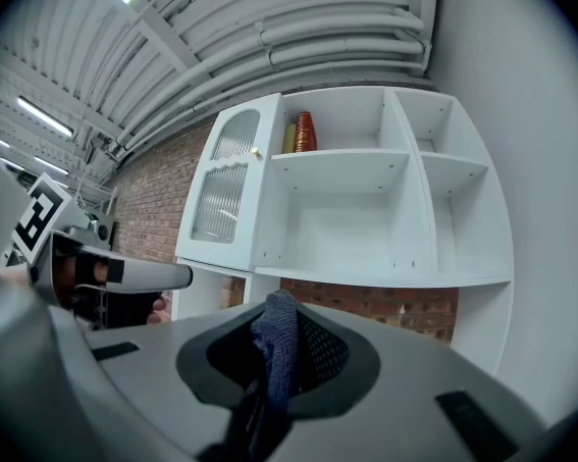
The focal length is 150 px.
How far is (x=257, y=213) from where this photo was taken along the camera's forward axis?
1.245 ft

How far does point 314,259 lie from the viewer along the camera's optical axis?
567 millimetres

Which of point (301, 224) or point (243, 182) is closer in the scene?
point (243, 182)

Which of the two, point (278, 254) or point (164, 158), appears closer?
point (278, 254)

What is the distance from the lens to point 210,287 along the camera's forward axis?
1.812 feet

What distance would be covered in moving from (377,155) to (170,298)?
4.146 feet

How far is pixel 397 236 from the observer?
1.405ft

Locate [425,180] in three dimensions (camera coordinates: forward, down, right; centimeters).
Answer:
(29.1, -12.2, 33.0)

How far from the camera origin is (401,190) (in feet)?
1.292

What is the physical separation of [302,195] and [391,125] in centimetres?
42.5

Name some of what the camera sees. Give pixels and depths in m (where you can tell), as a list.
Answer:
- cloth (274,345)
- open shelves (367,266): 0.507 m

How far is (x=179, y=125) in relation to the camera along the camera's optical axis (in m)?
1.358

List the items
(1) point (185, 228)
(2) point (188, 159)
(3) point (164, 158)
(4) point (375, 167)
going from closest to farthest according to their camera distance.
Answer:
(4) point (375, 167), (1) point (185, 228), (2) point (188, 159), (3) point (164, 158)

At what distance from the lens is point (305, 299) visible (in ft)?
1.950

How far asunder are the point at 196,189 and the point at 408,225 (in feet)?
2.179

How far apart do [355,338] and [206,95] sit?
1759mm

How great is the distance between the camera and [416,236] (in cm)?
31.5

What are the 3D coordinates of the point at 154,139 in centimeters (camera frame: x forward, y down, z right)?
(150.1, -126.1, -184.5)
